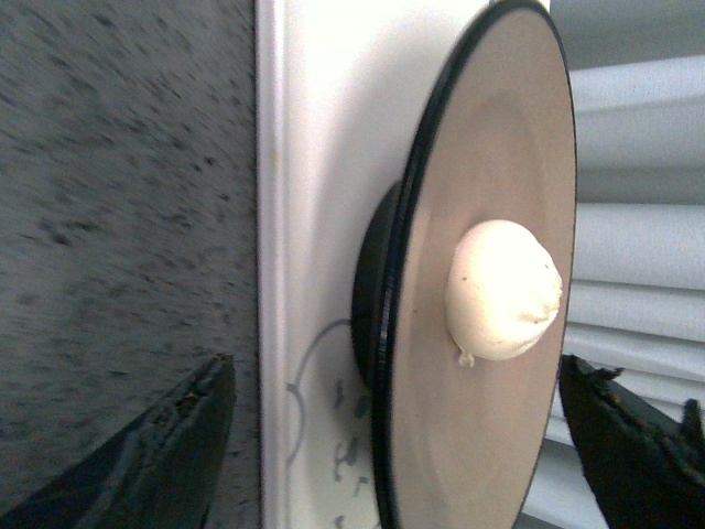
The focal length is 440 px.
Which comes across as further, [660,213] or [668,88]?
[660,213]

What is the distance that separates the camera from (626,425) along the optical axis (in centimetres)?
7.7

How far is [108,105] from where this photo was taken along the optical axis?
0.278 feet

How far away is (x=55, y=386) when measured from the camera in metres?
0.082

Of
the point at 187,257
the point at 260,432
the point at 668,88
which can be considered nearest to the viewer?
the point at 187,257

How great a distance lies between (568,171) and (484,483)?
0.524ft

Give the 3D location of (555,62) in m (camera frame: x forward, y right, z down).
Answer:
(0.173, 0.081, -0.083)

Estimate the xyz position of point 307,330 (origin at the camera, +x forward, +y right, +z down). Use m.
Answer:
(0.130, -0.013, 0.018)

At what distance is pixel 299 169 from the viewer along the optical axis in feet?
0.392

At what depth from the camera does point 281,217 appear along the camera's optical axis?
113mm

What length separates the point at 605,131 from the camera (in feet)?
1.083

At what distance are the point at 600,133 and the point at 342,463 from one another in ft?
1.031

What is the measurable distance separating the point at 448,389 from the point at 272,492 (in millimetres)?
82

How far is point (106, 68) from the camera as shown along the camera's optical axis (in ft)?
0.275

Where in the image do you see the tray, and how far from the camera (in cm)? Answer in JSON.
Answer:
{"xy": [321, 132], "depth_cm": 12.7}

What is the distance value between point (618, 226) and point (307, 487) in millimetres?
314

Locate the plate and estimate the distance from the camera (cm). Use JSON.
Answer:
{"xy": [485, 154], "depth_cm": 17.3}

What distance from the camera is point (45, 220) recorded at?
0.255ft
